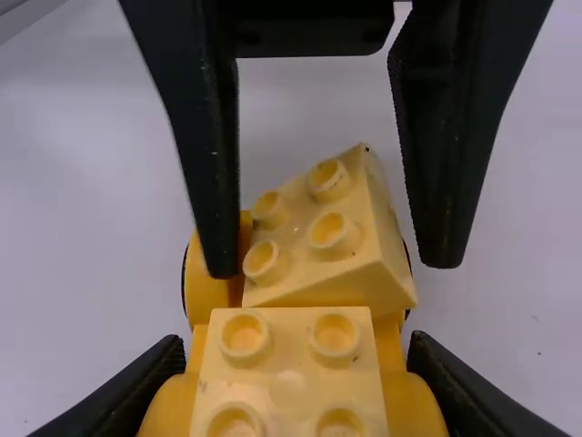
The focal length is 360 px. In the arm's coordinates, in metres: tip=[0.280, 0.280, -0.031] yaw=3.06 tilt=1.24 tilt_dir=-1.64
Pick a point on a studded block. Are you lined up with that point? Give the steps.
Studded block: pixel (290, 370)
Where the gripper would land if lowered vertically: (294, 353)
Gap right in the picture ≈ 0.000 m
Gap up in the picture ≈ -0.017 m
Picture right, in the arm's axes = (cos(yaw), sin(yaw)) = (cos(3.06), sin(3.06)) = (-0.997, 0.082)
Picture up, in the arm's axes = (-sin(yaw), cos(yaw)) = (-0.082, -0.997)
Move = gap right × picture right + gap up × picture up = 0.000 × (-0.997, 0.082) + (-0.017) × (-0.082, -0.997) = (0.001, 0.017) m
Goal = tip + move = (0.280, 0.280) + (0.001, 0.017) = (0.281, 0.297) m
Length of the move = √(0.001² + 0.017²) = 0.017 m
Lined up (within 0.02 m)? 0.017 < 0.02, so yes
